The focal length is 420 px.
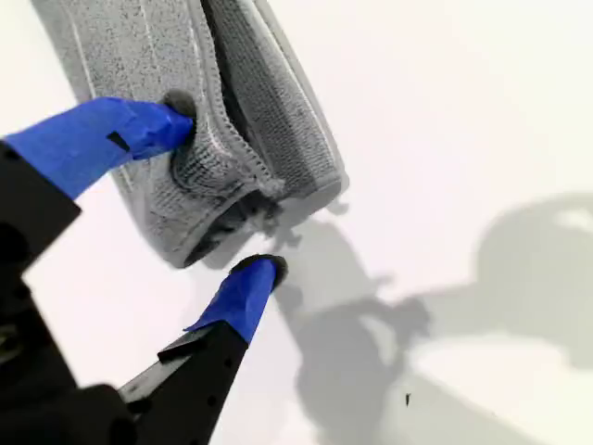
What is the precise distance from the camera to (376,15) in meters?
0.148

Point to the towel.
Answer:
(258, 110)

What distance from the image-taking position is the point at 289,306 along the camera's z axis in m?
0.189

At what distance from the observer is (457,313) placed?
0.160 m

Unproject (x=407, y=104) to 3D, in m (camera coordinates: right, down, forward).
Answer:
(0.038, -0.042, 0.151)

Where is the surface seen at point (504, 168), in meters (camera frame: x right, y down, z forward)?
(0.070, -0.018, 0.144)

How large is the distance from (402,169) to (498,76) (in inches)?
1.71

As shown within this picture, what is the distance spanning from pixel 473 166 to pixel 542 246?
36 mm

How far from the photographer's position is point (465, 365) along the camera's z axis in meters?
0.162

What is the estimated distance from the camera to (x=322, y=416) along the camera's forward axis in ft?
0.636

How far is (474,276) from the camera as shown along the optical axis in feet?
0.512

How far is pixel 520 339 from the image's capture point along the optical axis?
15.2cm

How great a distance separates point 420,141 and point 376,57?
34 mm

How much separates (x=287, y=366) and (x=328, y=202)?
0.081m

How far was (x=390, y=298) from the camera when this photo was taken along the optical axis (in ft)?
0.556
